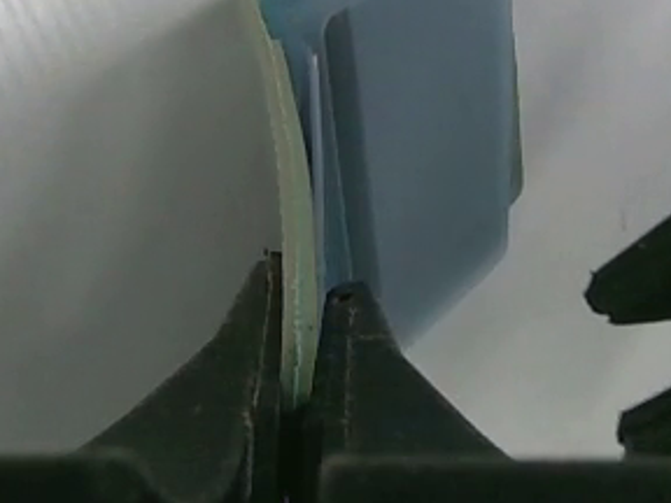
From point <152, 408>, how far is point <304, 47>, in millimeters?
Somewhere around 81 millimetres.
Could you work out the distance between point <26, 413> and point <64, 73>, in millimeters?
~65 millimetres
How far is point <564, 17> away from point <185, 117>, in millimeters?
About 135 millimetres.
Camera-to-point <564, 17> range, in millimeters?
272 millimetres, roughly.
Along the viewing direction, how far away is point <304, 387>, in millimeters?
The camera is 98 millimetres from point <304, 387>.
